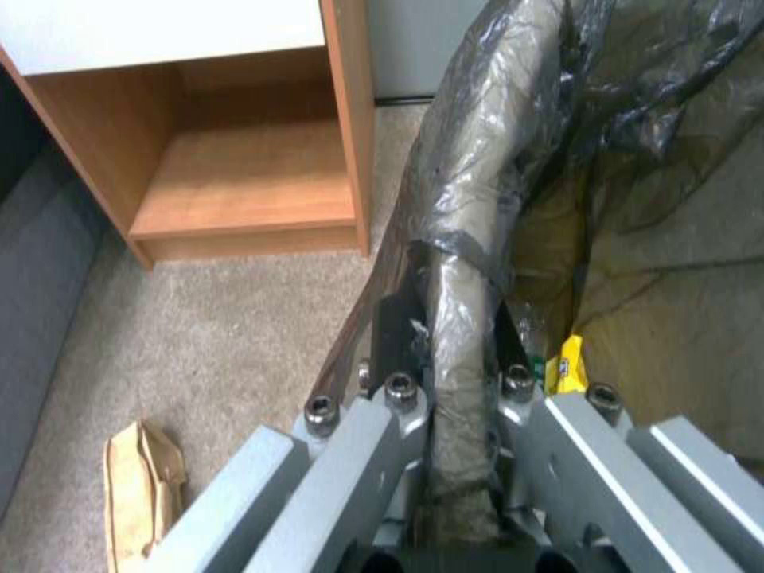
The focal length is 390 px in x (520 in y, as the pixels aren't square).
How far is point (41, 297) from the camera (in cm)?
57.1
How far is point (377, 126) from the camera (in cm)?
79.6
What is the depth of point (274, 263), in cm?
65.4
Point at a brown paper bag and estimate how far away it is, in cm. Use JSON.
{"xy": [142, 486], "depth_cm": 45.6}
